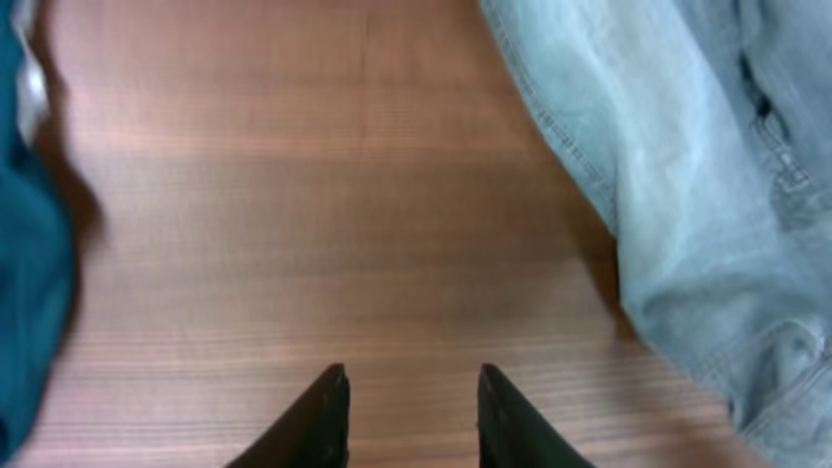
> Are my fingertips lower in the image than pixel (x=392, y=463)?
No.
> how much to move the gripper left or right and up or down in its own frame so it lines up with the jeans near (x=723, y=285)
24 cm to the right; 10 cm down.
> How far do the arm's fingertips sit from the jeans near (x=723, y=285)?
33 cm.
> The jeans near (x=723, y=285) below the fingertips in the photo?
No.
